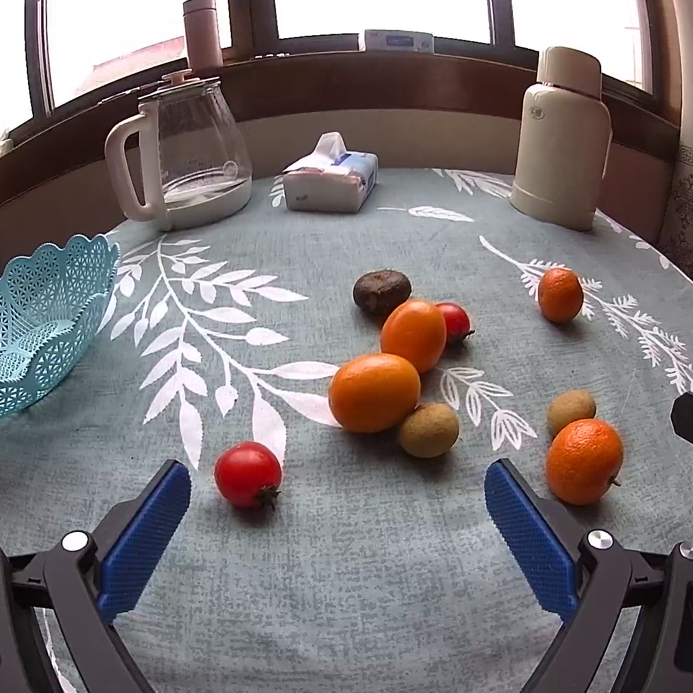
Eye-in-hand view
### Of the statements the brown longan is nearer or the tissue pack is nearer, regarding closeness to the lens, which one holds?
the brown longan is nearer

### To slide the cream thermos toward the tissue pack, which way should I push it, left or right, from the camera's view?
left

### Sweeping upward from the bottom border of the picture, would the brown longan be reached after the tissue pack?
no

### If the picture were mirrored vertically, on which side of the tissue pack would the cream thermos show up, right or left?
right

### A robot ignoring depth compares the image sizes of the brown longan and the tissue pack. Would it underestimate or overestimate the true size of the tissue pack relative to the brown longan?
underestimate

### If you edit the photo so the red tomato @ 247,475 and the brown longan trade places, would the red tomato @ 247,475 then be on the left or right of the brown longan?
right

